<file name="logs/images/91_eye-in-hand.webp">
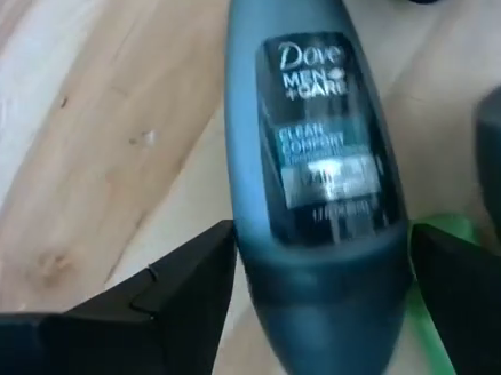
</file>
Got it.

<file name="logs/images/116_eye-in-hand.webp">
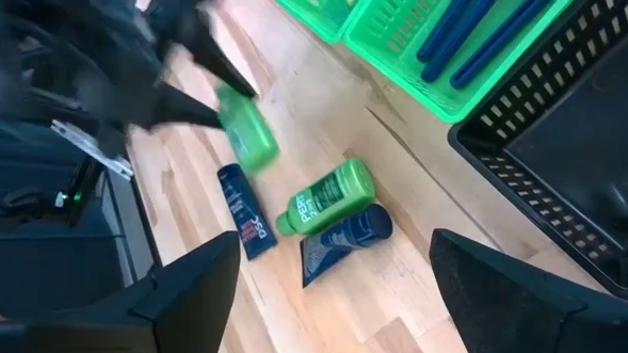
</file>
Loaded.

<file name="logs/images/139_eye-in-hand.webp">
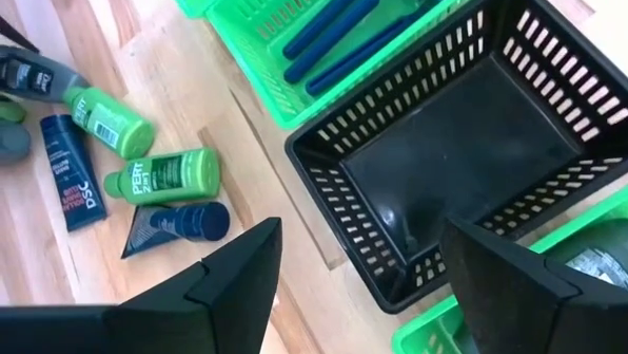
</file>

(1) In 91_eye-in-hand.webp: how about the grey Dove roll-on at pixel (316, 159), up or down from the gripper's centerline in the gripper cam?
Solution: up
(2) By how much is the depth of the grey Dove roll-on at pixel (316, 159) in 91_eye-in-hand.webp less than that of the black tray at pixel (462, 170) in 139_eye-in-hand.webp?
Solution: 5.2 in
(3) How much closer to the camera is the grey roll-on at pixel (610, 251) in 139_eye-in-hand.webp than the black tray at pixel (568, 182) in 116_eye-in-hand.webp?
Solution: 1.3 in
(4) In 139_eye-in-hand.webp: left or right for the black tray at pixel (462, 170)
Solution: right
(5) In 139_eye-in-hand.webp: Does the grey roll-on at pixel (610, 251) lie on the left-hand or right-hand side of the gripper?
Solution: right
